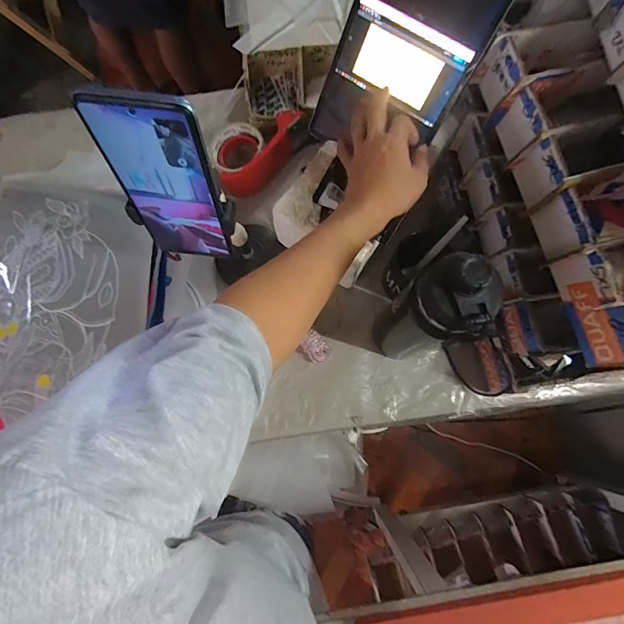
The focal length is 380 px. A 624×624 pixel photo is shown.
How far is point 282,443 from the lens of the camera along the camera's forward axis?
0.752m

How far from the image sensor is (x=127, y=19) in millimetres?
1212

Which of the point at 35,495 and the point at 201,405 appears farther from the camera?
the point at 201,405

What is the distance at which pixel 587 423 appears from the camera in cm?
117.5

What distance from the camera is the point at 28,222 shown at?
0.521 metres

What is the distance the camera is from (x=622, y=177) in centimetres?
39.1

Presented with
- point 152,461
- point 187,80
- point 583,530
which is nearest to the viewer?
point 152,461

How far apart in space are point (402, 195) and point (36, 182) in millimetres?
546

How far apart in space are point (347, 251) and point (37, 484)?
31.1 centimetres

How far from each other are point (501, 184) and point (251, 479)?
64.2 centimetres

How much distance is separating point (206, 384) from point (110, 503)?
4.19 inches

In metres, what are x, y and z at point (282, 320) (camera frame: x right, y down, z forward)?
(-0.028, 0.008, 0.356)

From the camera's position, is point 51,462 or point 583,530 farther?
point 583,530

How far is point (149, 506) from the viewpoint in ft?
0.577

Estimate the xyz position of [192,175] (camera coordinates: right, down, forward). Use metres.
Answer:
(-0.087, -0.099, 0.274)

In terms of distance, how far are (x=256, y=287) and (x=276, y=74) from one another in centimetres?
48.7

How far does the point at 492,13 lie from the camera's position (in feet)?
1.294

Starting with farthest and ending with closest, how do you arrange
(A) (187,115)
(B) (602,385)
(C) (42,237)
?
1. (B) (602,385)
2. (C) (42,237)
3. (A) (187,115)

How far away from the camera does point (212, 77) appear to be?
52.76 inches

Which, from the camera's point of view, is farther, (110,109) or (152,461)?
(110,109)

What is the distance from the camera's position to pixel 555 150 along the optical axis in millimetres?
378

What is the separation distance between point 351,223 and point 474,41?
252 millimetres

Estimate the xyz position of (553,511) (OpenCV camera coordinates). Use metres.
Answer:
(0.642, 0.530, 1.002)
